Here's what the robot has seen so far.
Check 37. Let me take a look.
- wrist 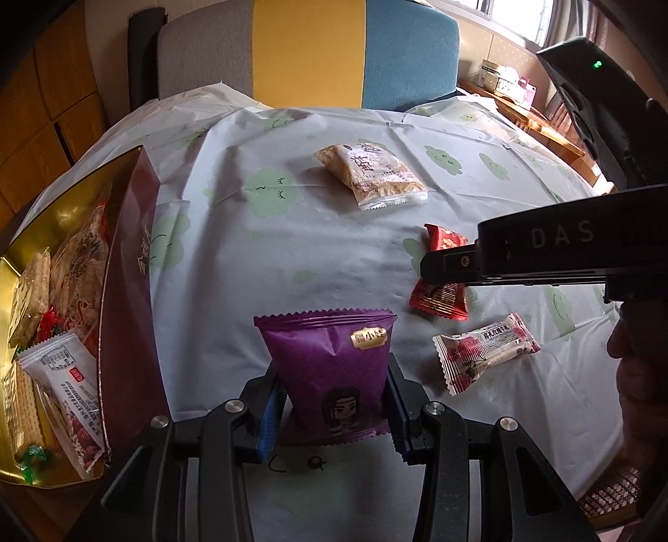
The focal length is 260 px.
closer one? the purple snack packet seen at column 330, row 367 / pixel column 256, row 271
The purple snack packet seen at column 330, row 367.

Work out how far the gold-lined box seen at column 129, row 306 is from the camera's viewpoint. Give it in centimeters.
10.1 cm.

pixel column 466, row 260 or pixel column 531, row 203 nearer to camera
Pixel column 466, row 260.

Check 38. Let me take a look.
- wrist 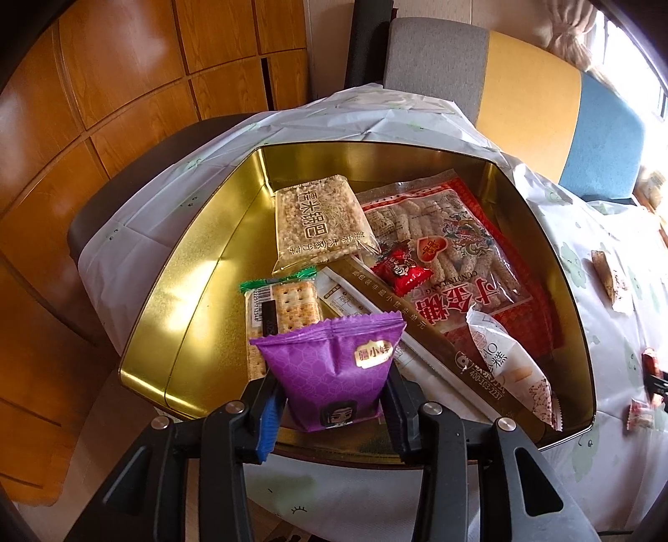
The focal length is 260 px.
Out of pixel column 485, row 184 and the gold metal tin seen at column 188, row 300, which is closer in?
The gold metal tin seen at column 188, row 300.

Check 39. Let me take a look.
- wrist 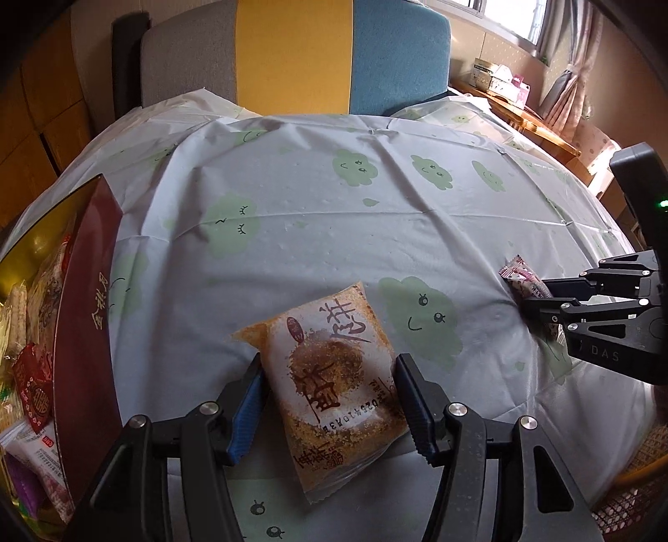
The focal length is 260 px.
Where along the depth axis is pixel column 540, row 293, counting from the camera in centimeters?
15.4 cm.

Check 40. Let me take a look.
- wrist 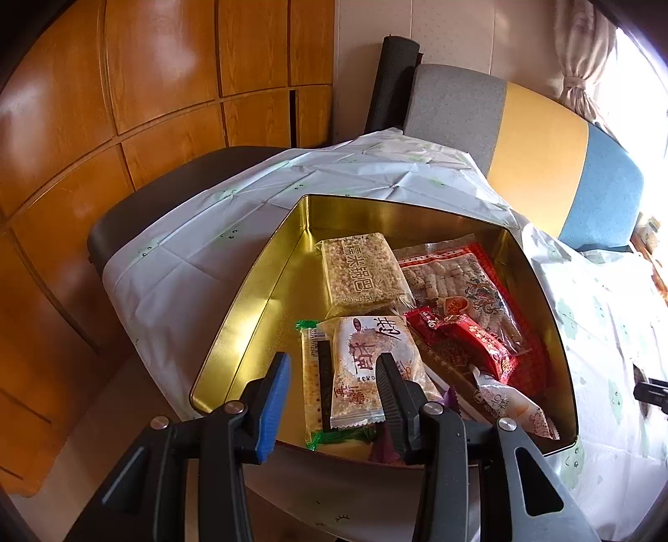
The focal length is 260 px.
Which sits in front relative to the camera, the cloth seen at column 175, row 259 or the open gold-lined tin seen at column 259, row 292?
The open gold-lined tin.

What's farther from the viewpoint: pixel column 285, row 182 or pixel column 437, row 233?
Pixel column 285, row 182.

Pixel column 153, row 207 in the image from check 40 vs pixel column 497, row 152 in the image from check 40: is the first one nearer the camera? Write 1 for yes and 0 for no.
1

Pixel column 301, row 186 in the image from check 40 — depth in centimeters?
43.8 cm.

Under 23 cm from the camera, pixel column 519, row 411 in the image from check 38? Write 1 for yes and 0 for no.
1

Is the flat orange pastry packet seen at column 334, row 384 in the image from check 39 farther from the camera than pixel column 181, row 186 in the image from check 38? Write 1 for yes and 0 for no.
0

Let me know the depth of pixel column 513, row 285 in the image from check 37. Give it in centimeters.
16.6 cm.

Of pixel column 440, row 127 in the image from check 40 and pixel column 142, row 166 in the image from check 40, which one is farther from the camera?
Pixel column 440, row 127 in the image from check 40.

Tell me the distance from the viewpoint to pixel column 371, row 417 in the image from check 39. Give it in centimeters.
9.4 cm.

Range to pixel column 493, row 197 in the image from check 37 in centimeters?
23.5 cm.

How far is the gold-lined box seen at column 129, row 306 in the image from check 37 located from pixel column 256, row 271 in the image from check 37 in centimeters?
8.0 cm.

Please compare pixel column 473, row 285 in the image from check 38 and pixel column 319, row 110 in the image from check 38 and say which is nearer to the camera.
Pixel column 473, row 285 in the image from check 38.

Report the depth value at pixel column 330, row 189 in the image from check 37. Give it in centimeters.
20.4 cm.

